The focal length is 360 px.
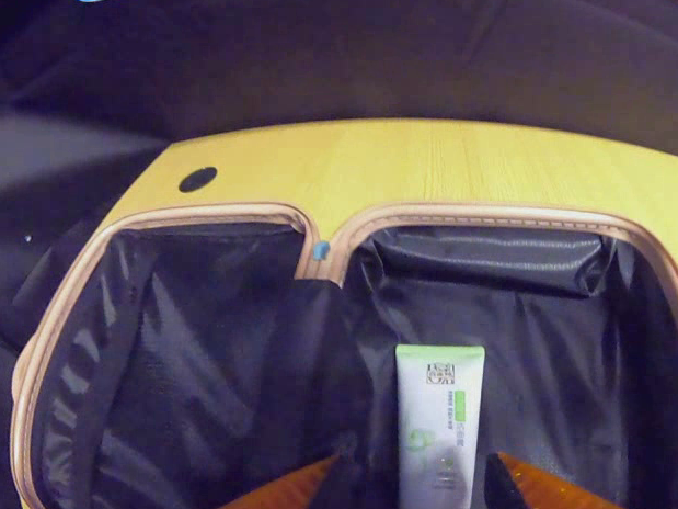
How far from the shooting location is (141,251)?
274 millimetres

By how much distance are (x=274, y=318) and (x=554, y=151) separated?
39.8 centimetres

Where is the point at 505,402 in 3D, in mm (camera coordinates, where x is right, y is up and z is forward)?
(105, -107, 188)

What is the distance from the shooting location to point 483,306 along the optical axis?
0.783ft

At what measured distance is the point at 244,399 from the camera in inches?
7.22

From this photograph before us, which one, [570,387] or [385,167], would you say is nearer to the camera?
[570,387]

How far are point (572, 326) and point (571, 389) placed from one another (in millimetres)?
57

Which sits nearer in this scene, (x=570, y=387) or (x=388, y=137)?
(x=570, y=387)

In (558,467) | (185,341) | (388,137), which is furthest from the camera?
(388,137)

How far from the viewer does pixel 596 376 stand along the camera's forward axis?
18.2 centimetres

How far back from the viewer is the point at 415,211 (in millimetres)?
220

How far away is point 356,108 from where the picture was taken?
431 millimetres

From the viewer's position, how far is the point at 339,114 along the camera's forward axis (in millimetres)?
446

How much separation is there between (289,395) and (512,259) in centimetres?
17.5

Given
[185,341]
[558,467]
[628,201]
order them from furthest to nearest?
1. [628,201]
2. [185,341]
3. [558,467]

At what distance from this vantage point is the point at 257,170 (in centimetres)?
43.0

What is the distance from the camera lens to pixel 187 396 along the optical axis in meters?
0.192

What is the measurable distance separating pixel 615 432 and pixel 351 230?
0.240m

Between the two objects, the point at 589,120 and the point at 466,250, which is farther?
the point at 589,120

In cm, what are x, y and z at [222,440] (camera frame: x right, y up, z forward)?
(-7.4, -11.6, 17.0)

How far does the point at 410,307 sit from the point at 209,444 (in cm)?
17.4

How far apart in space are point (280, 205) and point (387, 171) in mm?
168

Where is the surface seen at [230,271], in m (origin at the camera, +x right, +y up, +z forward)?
(-0.078, -0.012, 0.244)
